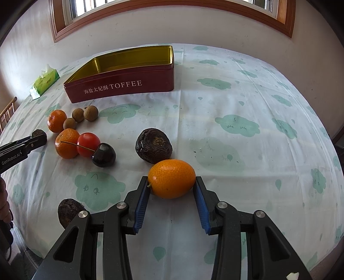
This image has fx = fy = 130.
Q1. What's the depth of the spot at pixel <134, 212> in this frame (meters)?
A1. Its depth is about 0.068 meters.

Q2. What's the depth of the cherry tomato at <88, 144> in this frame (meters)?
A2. Its depth is about 0.132 meters.

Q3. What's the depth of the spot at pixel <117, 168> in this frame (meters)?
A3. Its depth is about 0.137 meters.

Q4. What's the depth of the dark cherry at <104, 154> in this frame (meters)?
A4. Its depth is about 0.126 meters.

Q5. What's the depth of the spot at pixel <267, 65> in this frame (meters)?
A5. Its depth is about 0.393 meters.

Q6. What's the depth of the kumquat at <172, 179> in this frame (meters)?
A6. Its depth is about 0.098 meters.

